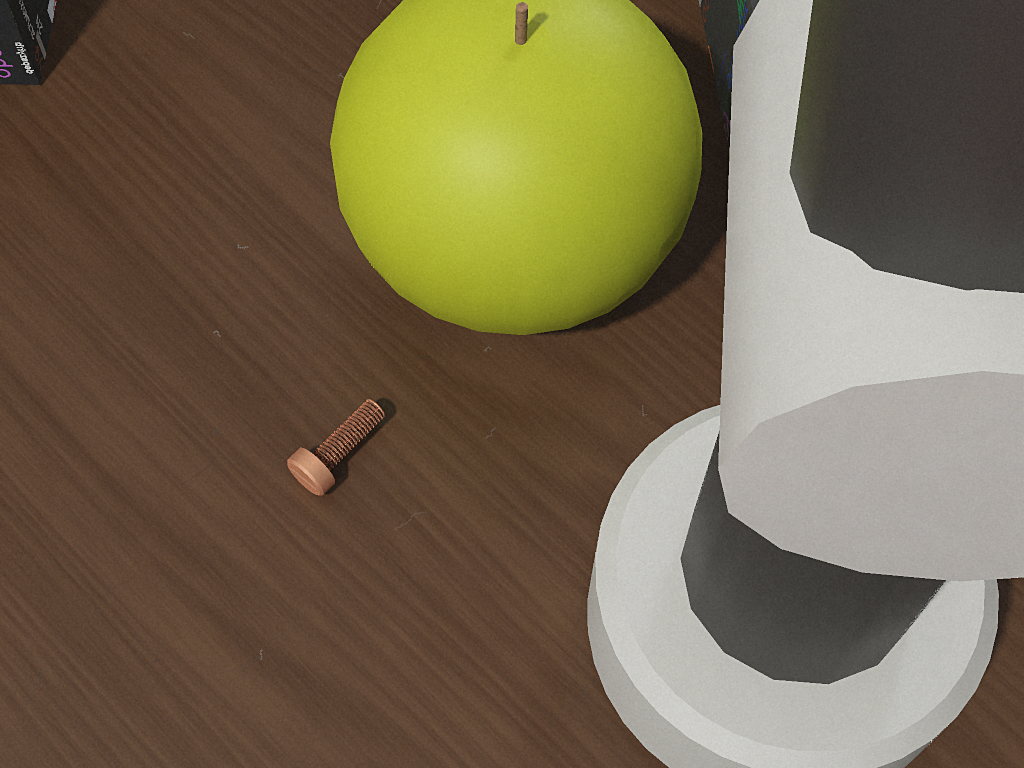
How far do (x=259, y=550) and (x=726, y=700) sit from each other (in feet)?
0.371

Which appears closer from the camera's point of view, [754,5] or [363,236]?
[363,236]

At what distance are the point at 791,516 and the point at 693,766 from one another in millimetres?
124

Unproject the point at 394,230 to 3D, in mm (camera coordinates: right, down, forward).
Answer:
(-25, -33, 330)

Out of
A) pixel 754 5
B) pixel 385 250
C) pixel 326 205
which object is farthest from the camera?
pixel 326 205

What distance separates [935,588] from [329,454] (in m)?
0.145

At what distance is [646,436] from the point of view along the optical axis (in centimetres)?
36.6

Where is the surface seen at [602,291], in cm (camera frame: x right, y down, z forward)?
(2.0, -2.0, 33.8)

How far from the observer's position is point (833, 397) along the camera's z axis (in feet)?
0.578

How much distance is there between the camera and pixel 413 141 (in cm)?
32.0

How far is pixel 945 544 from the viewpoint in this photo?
0.691ft

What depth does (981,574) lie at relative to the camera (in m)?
0.219

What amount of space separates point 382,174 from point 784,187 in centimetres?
14.5

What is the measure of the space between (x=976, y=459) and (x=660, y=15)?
0.863ft

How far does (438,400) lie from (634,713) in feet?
0.301

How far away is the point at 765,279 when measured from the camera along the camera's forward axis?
0.192 meters

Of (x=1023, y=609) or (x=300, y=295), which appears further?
(x=300, y=295)

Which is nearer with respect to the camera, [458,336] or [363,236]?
[363,236]

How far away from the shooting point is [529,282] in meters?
0.328

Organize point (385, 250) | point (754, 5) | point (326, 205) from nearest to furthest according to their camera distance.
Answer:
point (385, 250) < point (754, 5) < point (326, 205)

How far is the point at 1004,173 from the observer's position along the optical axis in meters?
0.154

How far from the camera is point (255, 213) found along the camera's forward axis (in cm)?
39.3

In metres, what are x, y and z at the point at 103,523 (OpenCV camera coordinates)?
(-0.093, 0.032, 0.353)
